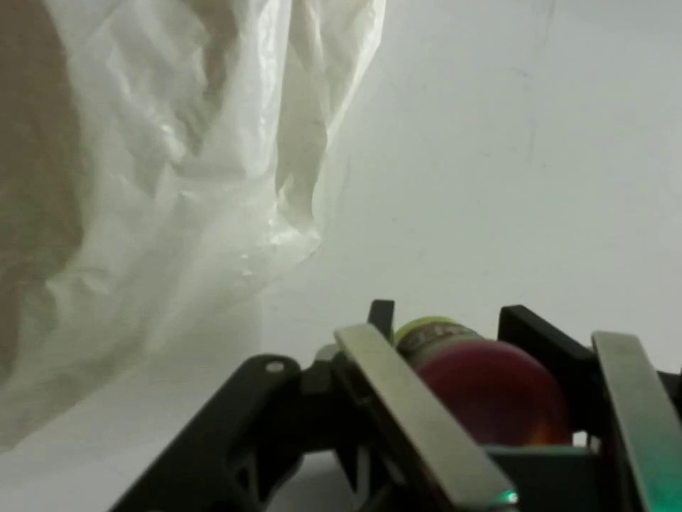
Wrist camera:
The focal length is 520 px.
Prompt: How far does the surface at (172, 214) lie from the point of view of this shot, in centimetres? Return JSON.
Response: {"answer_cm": 14.5}

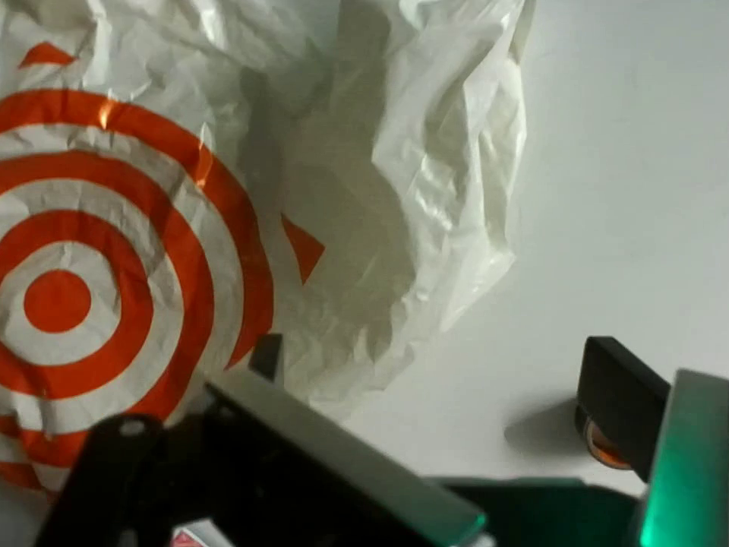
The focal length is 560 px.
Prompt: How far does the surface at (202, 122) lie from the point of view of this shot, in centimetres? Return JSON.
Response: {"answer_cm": 38.0}

